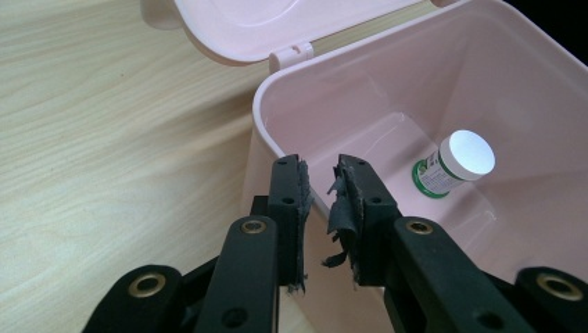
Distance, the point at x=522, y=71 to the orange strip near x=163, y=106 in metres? I can't find the orange strip in this picture.
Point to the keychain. This image doesn't seem to have a keychain in it.
